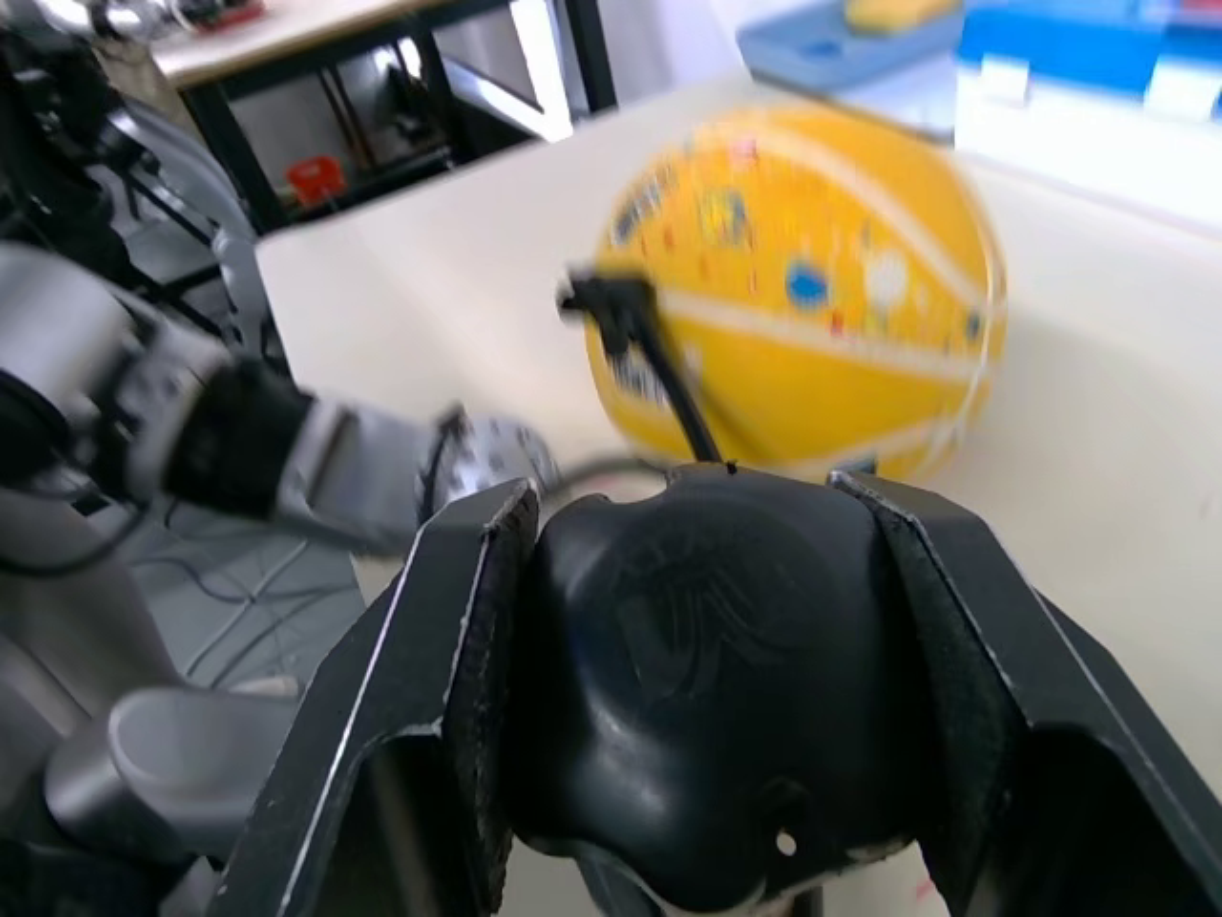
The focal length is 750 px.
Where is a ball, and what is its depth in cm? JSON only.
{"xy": [816, 249], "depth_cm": 24.5}
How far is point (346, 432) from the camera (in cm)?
29.6
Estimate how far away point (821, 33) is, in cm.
81.3
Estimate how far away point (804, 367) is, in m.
0.251
